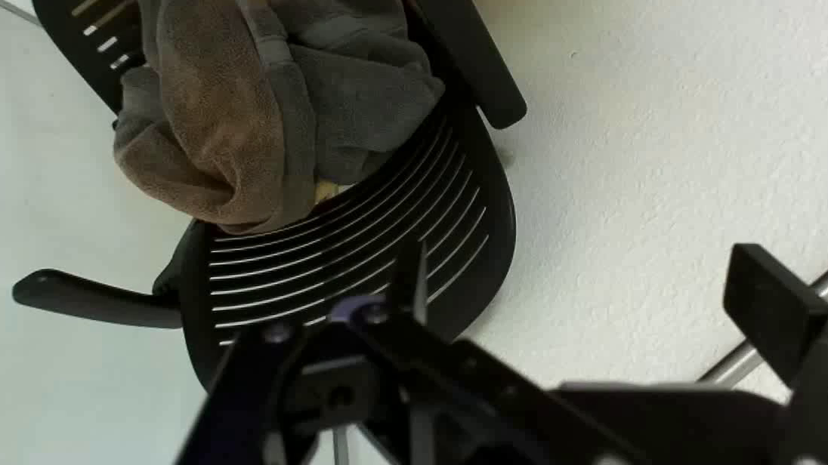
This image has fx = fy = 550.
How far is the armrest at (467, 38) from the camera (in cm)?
62.2
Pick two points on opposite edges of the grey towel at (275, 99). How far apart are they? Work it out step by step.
Physical size ≈ 41.4 cm
Edge pixels: (122, 80), (422, 119)
Apparent size = √((422 − 122)² + (119 − 80)²) = 303 px
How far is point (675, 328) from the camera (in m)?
0.538
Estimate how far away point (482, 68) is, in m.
0.664
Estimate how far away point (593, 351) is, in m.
0.595
